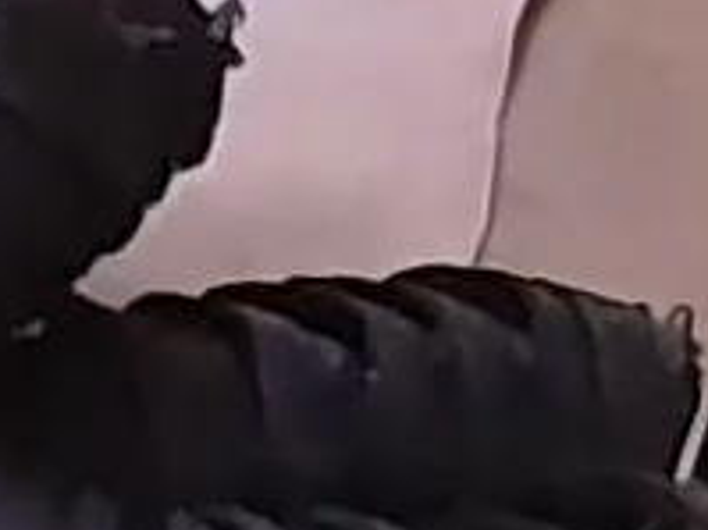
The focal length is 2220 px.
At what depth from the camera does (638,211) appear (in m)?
1.618

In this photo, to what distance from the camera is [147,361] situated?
1.293 m

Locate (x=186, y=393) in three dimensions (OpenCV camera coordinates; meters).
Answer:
(-0.094, 0.072, 1.252)

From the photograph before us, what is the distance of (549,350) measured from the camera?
1.286 metres

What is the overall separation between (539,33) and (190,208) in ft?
1.213

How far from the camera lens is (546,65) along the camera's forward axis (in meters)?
1.777

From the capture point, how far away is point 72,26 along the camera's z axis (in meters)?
1.104

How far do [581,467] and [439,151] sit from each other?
0.469 metres

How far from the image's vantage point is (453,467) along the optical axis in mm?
1267

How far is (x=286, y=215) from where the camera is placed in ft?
5.220

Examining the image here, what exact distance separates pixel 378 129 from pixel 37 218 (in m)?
0.572

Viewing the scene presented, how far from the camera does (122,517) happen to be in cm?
110.1

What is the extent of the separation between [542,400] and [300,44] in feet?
1.959

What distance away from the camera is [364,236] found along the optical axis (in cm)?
157.8

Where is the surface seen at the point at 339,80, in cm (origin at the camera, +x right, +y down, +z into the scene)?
(-1.2, -14.5, 175.3)

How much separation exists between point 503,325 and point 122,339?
22.6 cm

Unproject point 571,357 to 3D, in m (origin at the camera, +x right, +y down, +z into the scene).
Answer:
(0.123, 0.053, 1.281)
